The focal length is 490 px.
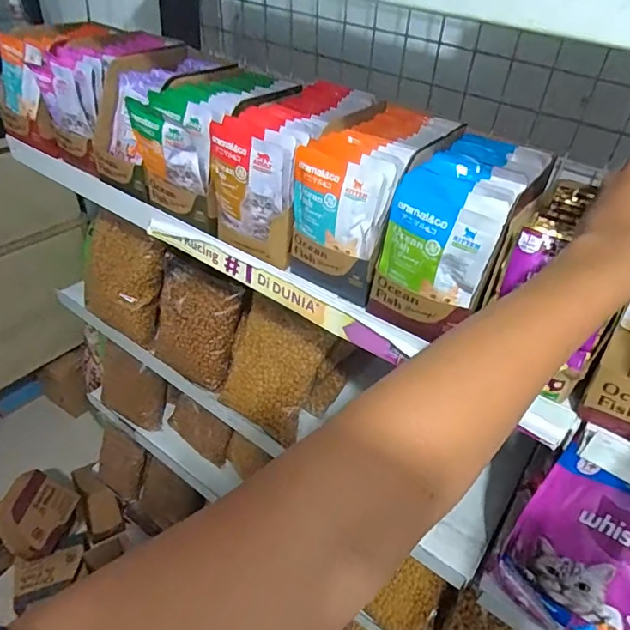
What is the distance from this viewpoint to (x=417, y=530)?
226 millimetres

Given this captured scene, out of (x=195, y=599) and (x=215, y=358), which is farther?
(x=215, y=358)

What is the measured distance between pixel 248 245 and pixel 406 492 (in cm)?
40.2

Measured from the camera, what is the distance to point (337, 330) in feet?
1.701

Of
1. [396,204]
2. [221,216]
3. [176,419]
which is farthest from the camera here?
[176,419]

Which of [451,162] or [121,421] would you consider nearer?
[451,162]

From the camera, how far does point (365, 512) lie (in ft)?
0.684

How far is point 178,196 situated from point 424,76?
432mm

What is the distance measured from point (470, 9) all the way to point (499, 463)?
63.6cm

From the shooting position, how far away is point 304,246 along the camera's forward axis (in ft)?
1.708

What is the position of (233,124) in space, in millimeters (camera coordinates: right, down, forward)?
(-85, -198, 511)

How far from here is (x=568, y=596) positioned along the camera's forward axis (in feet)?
1.740

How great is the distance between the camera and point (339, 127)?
525mm

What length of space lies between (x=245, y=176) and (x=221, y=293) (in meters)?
0.268

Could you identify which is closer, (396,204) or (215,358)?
(396,204)

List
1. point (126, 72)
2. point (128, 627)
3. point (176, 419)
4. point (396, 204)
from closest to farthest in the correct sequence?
point (128, 627), point (396, 204), point (126, 72), point (176, 419)

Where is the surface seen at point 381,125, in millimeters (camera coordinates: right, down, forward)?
(73, -207, 541)

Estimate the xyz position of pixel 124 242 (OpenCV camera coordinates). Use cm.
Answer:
(-31.3, -11.9, 80.9)

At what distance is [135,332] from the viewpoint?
0.851 meters

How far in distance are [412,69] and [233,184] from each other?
414mm

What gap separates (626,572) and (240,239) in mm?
535

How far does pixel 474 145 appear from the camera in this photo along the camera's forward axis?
1.679ft

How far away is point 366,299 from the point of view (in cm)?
50.9
